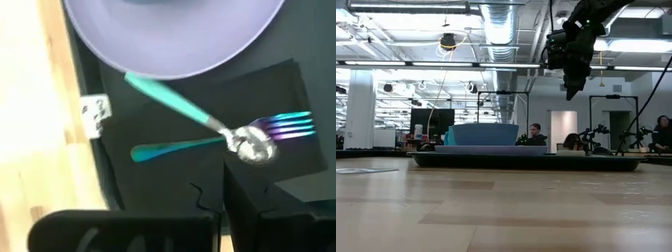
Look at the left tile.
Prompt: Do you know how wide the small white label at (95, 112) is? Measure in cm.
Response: 3.4 centimeters, roughly.

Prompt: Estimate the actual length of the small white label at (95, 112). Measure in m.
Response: It's about 0.052 meters long.

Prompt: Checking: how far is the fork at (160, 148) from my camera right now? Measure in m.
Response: Estimated at 0.279 meters.

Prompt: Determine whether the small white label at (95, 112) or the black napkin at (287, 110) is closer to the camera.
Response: The black napkin, I think.

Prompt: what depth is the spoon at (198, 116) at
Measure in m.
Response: Roughly 0.263 meters from the viewpoint.

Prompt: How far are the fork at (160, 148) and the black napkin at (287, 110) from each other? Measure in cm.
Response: Approximately 14.4 centimeters.

